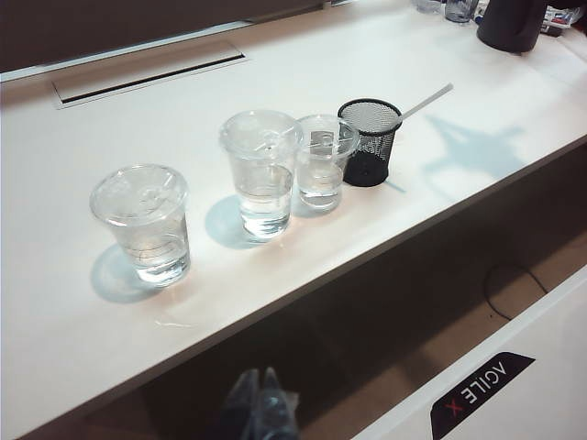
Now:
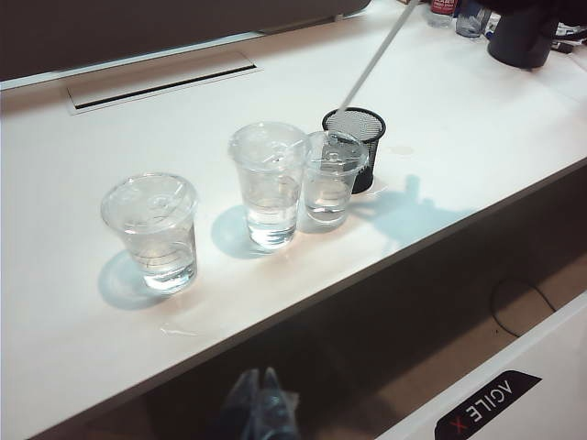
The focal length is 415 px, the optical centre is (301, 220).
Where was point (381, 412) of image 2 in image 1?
[378, 399]
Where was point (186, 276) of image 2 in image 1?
[179, 268]
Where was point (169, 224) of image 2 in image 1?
[159, 215]
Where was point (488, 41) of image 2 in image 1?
[477, 26]
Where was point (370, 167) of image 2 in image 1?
[362, 151]
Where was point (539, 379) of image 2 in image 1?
[533, 360]
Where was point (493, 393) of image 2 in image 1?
[488, 375]
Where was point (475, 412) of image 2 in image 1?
[470, 394]
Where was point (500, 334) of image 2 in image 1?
[494, 318]
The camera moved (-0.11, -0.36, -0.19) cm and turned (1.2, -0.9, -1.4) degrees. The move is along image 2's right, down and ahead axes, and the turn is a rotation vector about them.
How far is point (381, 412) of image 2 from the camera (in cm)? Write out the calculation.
Match in image 1: (378, 399)
Lens distortion: small
Corrected for the turn = (378, 399) rotated by (-1.2, 0.9, 1.4) degrees = (381, 412)
Disparity in x = 381 − 381 = 0 px, too small to triangulate
Depth by eye ≈ 112.5 cm
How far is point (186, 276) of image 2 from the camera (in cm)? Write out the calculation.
Match in image 1: (179, 268)
Lens distortion: small
Corrected for the turn = (179, 268) rotated by (-1.2, 0.9, 1.4) degrees = (185, 274)
Disparity in y = 274 − 276 = -2 px, too small to triangulate
Depth by eye ≈ 50.3 cm
